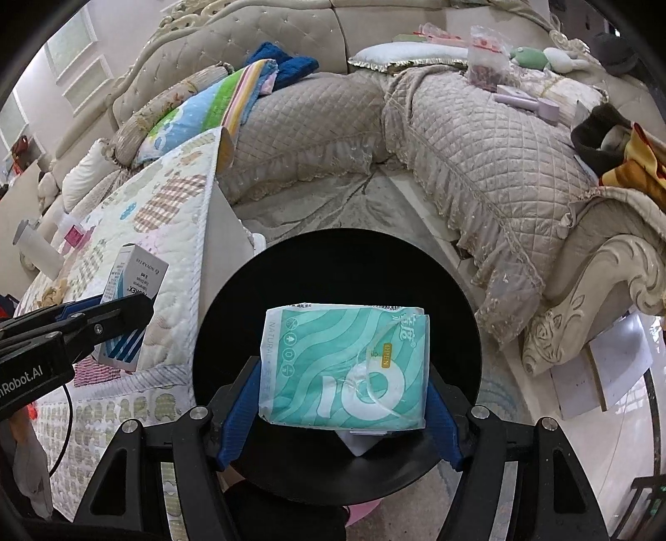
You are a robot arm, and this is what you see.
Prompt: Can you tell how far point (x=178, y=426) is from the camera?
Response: 6.4 centimetres

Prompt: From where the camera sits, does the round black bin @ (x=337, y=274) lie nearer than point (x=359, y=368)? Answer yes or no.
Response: no

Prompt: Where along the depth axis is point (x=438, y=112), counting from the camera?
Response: 56.5 centimetres

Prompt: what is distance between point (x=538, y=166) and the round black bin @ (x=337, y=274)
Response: 48.1 centimetres

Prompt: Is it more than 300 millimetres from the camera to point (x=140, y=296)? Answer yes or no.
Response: no

